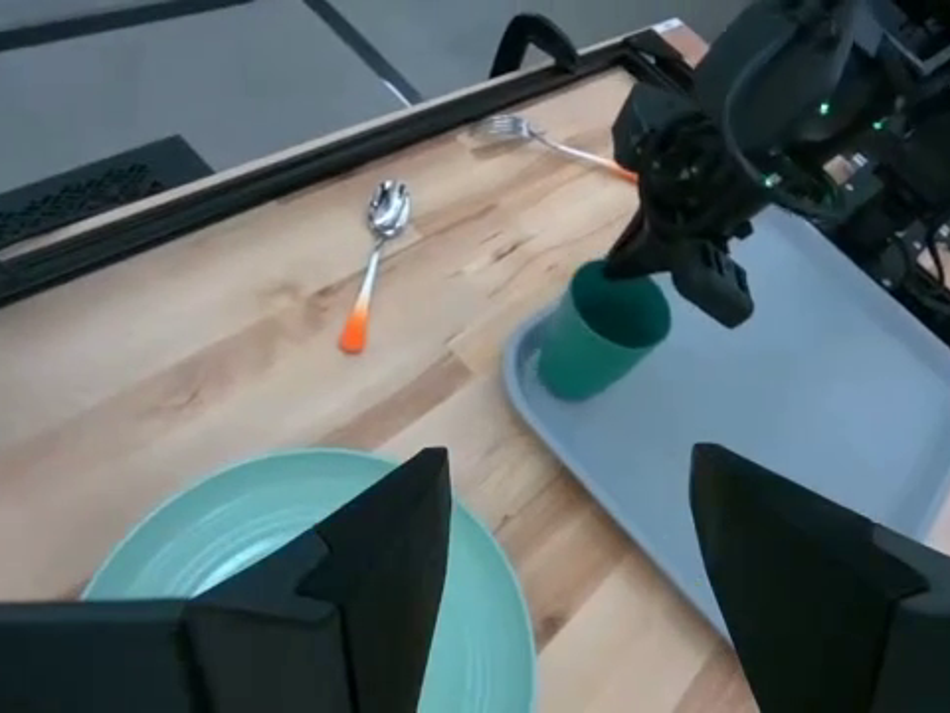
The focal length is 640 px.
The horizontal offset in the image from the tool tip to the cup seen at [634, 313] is 81 millimetres to the right.
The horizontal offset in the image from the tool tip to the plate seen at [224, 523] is 181 millimetres to the left.
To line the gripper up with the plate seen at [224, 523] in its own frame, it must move 164 millimetres down.
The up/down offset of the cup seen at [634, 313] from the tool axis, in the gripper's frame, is 73 millimetres down.
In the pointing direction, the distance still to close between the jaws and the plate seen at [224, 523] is 227 millimetres.
